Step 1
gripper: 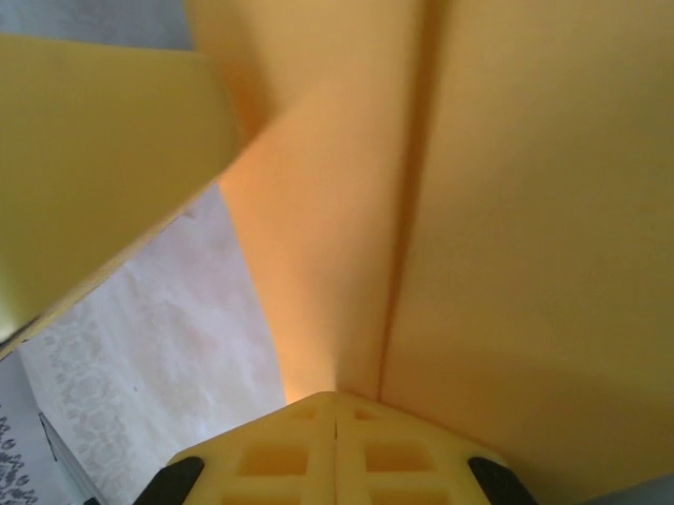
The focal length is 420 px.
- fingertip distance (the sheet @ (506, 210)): 6.0 cm
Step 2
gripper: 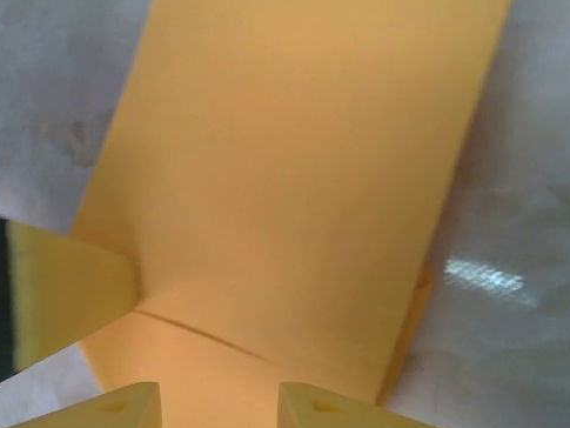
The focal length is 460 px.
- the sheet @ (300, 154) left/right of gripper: Right
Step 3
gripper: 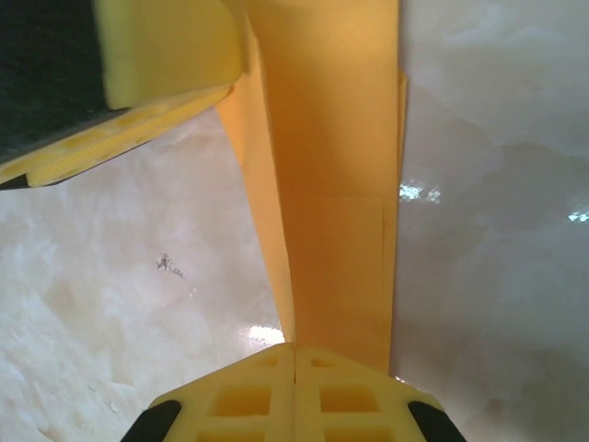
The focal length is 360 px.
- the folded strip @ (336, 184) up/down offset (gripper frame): 3.9 cm up
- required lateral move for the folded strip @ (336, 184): Right
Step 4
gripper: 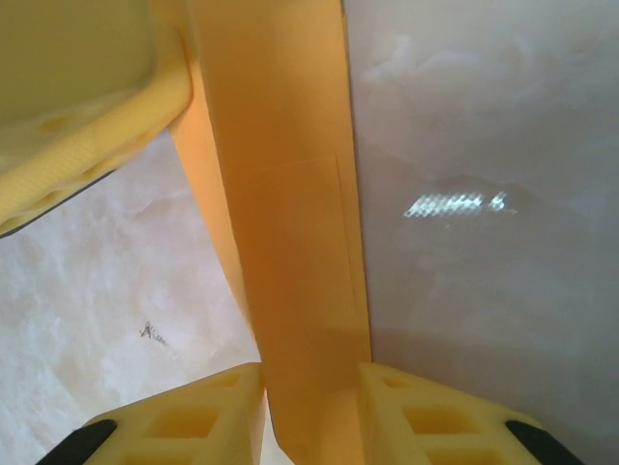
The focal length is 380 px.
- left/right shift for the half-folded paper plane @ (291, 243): 0.5 cm left
